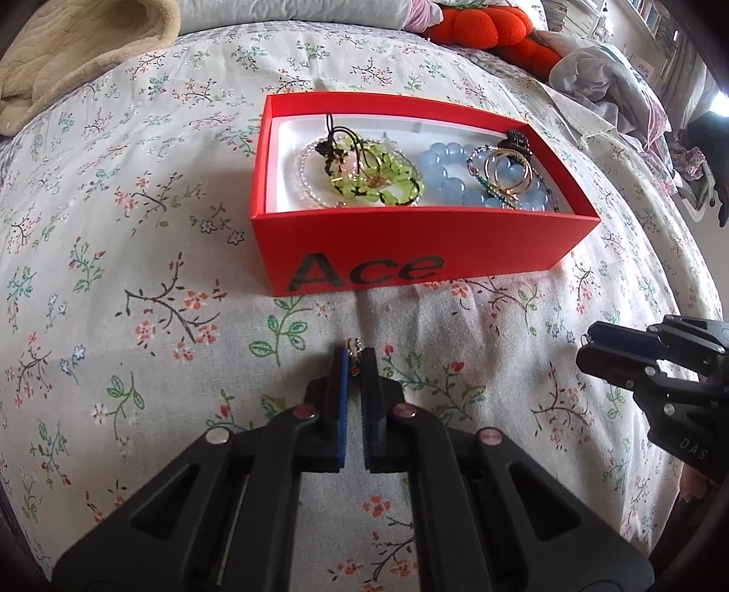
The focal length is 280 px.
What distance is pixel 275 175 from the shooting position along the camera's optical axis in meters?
0.109

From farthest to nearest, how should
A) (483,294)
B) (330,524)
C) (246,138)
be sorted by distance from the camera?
(246,138) → (483,294) → (330,524)

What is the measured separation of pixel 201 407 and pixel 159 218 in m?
0.110

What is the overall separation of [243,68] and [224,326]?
0.314m

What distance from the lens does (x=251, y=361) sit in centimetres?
11.1

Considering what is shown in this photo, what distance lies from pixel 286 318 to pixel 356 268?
0.126 ft

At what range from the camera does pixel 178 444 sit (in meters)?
0.088

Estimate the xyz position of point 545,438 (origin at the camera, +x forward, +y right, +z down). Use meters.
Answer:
(0.102, 0.098, 0.077)

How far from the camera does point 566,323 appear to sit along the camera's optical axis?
0.461 feet

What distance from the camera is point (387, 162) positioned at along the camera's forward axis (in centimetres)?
12.6

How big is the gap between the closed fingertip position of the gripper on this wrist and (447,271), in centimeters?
6.4

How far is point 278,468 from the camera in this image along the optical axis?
0.182ft

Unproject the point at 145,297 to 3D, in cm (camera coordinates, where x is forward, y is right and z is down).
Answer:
(11.0, -10.0, 0.5)

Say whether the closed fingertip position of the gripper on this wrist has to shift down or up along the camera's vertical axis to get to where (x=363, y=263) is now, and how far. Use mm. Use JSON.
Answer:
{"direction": "up", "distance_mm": 44}

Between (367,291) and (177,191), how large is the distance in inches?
5.25

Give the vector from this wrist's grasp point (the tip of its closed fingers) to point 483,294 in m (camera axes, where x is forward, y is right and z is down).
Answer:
(0.008, 0.070, -0.031)

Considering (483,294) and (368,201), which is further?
(483,294)

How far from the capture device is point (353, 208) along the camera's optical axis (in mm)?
85

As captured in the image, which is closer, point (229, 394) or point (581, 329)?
point (229, 394)

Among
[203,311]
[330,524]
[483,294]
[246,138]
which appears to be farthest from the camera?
[246,138]

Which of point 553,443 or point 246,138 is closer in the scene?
point 553,443

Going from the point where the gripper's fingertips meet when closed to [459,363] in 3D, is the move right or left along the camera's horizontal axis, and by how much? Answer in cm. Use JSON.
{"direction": "right", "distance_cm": 5.0}

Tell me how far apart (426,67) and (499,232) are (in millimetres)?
348

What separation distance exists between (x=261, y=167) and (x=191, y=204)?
77 millimetres

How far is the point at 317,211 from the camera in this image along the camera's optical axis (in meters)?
0.083

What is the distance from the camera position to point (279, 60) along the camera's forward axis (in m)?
0.251

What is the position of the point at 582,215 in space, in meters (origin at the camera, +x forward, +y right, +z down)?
(0.121, 0.136, -0.043)
